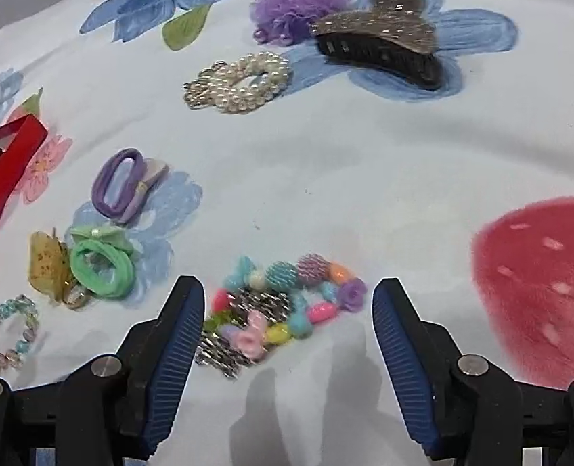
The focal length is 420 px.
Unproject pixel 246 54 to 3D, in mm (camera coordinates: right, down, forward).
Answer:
(-30, -132, 290)

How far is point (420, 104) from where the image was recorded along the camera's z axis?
197mm

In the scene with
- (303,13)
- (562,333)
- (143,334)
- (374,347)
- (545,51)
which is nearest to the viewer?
(143,334)

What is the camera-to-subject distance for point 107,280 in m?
0.210

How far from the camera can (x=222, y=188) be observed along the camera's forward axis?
218 mm

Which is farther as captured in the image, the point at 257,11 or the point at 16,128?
the point at 16,128

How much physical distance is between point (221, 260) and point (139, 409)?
0.123m

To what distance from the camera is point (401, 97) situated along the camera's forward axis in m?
0.203

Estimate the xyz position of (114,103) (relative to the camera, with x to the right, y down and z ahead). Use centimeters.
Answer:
(-14.3, -10.3, 31.2)

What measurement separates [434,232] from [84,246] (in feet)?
0.589

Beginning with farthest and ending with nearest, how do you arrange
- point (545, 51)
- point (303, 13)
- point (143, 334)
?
point (303, 13) → point (545, 51) → point (143, 334)

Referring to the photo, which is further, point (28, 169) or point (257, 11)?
point (28, 169)

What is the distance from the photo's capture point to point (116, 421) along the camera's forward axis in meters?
0.070

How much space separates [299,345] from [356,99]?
0.131 metres

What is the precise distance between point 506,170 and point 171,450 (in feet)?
0.596

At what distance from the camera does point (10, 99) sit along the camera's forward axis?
429 mm

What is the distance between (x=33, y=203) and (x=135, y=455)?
28.8 cm

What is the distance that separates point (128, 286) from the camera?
8.12 inches

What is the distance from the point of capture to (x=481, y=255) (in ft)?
0.482

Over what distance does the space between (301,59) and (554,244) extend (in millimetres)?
195

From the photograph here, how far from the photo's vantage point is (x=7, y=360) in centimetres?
19.9

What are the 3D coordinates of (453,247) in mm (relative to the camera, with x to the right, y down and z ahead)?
(65, 7, 154)

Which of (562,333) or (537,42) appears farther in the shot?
(537,42)
